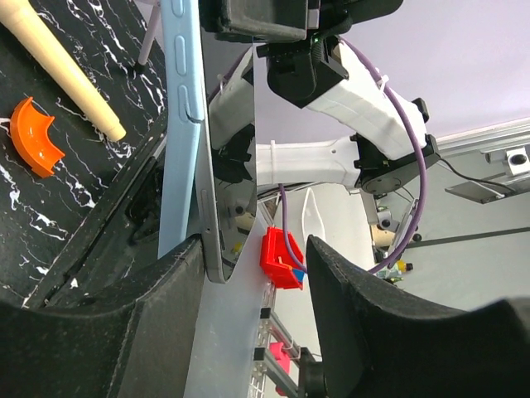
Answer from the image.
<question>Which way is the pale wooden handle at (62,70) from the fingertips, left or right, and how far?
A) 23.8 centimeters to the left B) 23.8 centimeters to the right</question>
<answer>A</answer>
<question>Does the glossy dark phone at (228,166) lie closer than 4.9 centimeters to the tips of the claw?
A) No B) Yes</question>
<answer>B</answer>
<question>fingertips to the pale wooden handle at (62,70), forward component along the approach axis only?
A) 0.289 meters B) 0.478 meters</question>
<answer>A</answer>
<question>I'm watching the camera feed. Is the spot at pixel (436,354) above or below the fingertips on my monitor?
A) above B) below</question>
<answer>B</answer>
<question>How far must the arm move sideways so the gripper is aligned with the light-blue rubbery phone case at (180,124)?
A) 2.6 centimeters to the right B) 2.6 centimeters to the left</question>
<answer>B</answer>
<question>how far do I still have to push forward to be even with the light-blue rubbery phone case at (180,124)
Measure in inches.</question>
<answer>0.5 inches</answer>
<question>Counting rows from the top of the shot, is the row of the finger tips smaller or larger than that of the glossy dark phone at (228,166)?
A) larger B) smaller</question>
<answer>A</answer>
